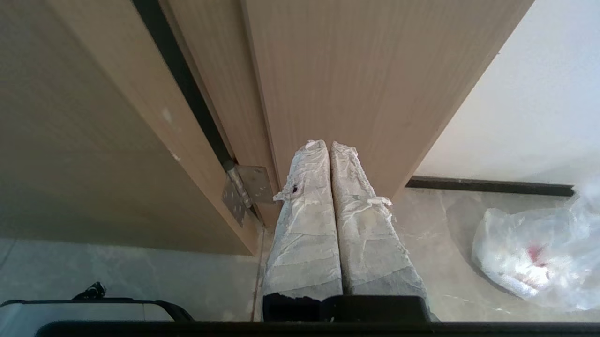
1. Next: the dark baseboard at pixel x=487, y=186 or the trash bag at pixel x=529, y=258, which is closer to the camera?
trash bag
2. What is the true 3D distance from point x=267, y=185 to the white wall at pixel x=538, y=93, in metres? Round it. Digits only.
0.45
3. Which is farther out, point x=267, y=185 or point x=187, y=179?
point x=267, y=185
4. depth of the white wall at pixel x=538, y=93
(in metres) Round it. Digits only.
0.47
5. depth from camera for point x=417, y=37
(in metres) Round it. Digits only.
0.21
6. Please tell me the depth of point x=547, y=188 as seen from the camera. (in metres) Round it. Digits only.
0.77
